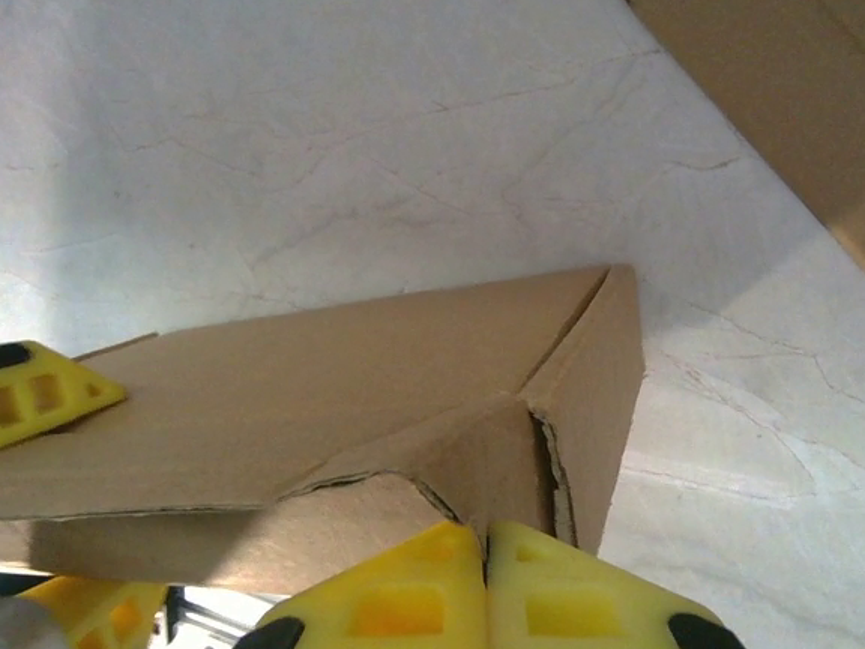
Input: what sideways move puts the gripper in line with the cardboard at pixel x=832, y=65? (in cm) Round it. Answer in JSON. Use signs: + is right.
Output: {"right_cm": 13}
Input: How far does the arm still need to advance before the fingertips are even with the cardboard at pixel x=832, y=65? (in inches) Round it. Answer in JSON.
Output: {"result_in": 7}
